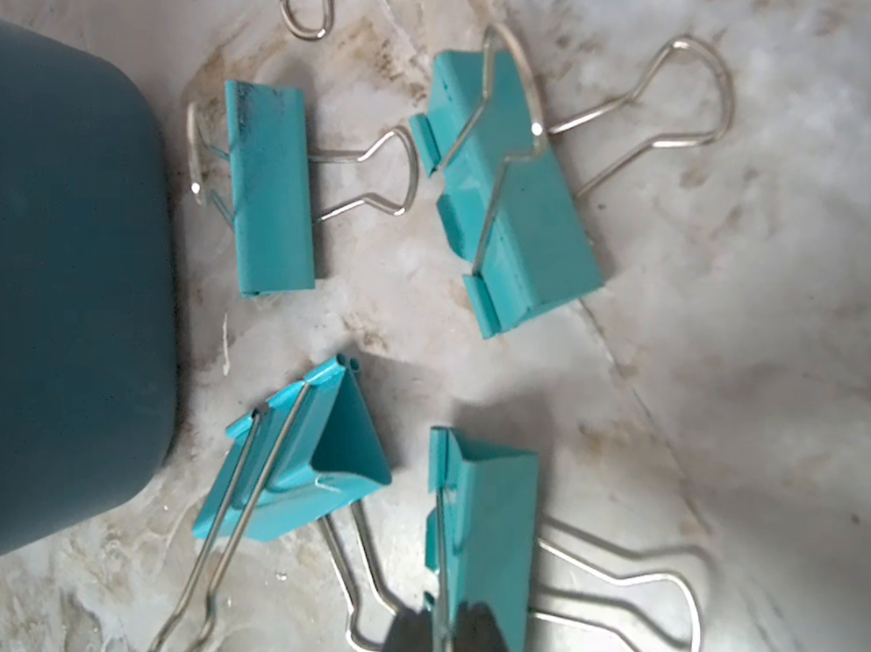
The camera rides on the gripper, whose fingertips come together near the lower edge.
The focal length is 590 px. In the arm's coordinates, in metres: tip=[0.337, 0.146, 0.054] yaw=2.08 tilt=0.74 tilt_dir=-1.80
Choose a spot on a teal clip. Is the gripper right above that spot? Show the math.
Teal clip: pixel (489, 533)
Going straight down, the gripper lands at: (537, 562)
Error right in the picture ≈ -0.005 m
Error up in the picture ≈ 0.008 m
Picture right, in the arm's axes = (cos(yaw), sin(yaw)) = (cos(2.08), sin(2.08)) = (-0.487, 0.873)
Picture up, in the arm's axes = (-sin(yaw), cos(yaw)) = (-0.873, -0.487)
Move = error right × picture right + error up × picture up = -0.005 × (-0.487, 0.873) + 0.008 × (-0.873, -0.487) = (-0.005, -0.008) m
Target = tip + move = (0.337, 0.146) + (-0.005, -0.008) = (0.332, 0.138) m
Distance to move = √((-0.005)² + (-0.008)²) = 0.009 m
Lined up (within 0.02 m)? 0.009 < 0.02, so yes
